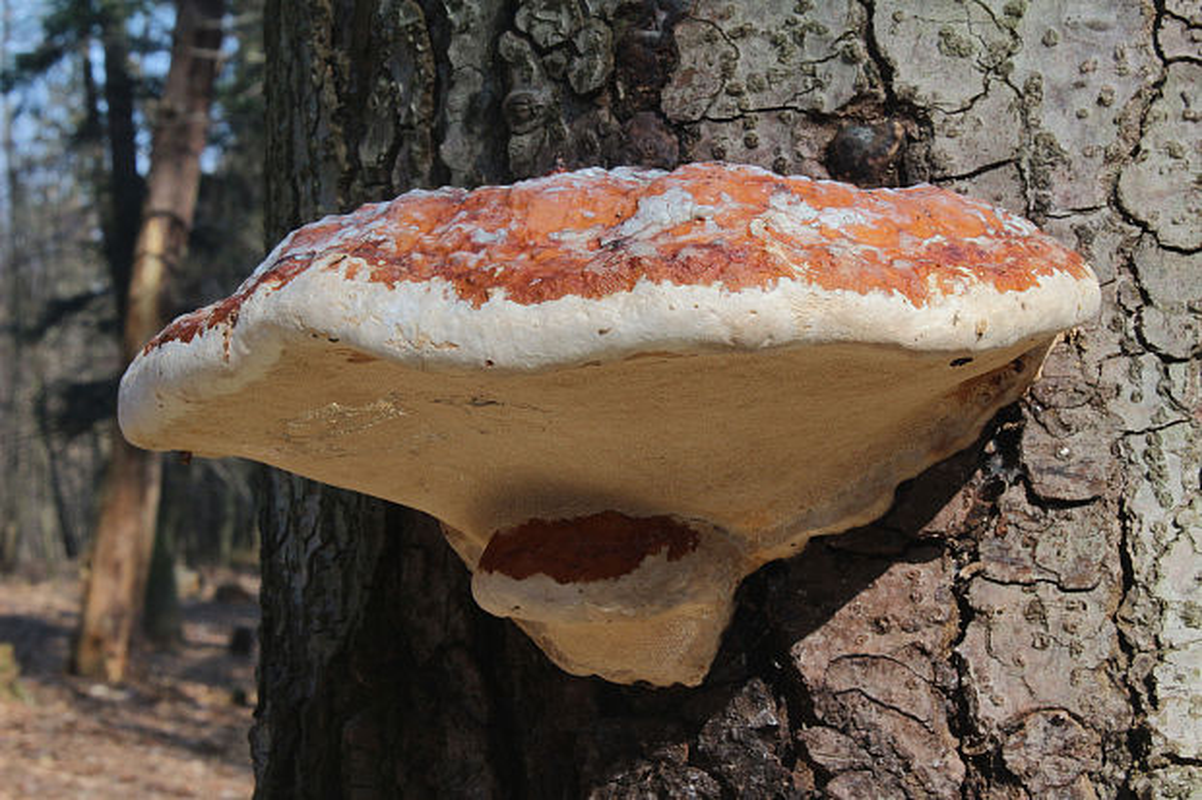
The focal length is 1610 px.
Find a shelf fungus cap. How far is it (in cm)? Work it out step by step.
Pixel: (623, 374)
Endpoints: (119, 413), (1096, 305)
Size in the image = √((1096 − 119)² + (413 − 305)²) = 983 px
Physical size ≈ 24.0 cm
Depth = focal length × physical size ÷ size in the image = 1610 × 24.0 ÷ 983 = 39.3 cm
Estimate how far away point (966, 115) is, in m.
0.50
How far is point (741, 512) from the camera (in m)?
0.49
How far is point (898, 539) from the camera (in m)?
0.49
